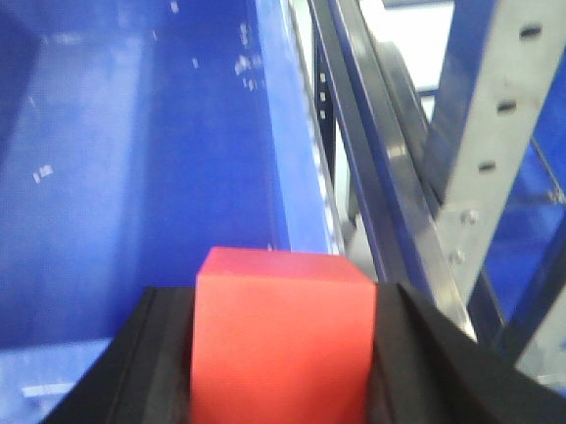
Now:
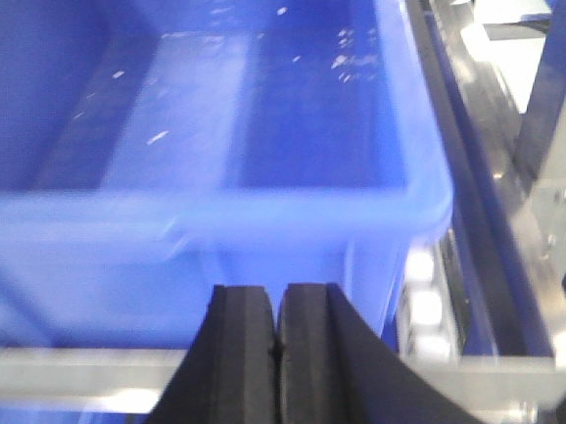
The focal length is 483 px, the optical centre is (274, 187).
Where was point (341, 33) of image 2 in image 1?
[241, 28]
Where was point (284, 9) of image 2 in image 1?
[175, 3]
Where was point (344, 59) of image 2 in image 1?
[245, 60]
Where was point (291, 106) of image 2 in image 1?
[193, 122]
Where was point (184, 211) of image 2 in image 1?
[35, 377]
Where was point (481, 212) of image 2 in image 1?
[393, 229]
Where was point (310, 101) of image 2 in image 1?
[213, 115]
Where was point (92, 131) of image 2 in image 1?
out of view
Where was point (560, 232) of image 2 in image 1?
[467, 248]
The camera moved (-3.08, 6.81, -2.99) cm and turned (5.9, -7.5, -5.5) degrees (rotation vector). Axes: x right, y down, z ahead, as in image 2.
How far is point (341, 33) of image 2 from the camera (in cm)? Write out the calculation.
In image 1: (241, 28)
Lens distortion: small
Corrected for the turn = (241, 28) rotated by (-5.9, 7.5, 5.5) degrees = (317, 82)
Parallax in y = 82 − 33 = 49 px
Pixels from centre = 82 − 187 = -105 px
Depth = (focal length × move down − pixels from centre × move ahead) ÷ parallax = (483 × 6.81 − (-105) × (-2.99)) ÷ 49 = (3289.23 − 313.95) ÷ 49 = 2975.28 ÷ 49 = 60.7 cm
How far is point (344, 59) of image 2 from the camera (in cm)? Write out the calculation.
In image 1: (245, 60)
Lens distortion: small
Corrected for the turn = (245, 60) rotated by (-5.9, 7.5, 5.5) degrees = (318, 113)
Parallax in y = 113 − 59 = 54 px
Pixels from centre = 113 − 187 = -74 px
Depth = (focal length × move down − pixels from centre × move ahead) ÷ parallax = (483 × 6.81 − (-74) × (-2.99)) ÷ 54 = (3289.23 − 221.26) ÷ 54 = 3067.97 ÷ 54 = 56.8 cm
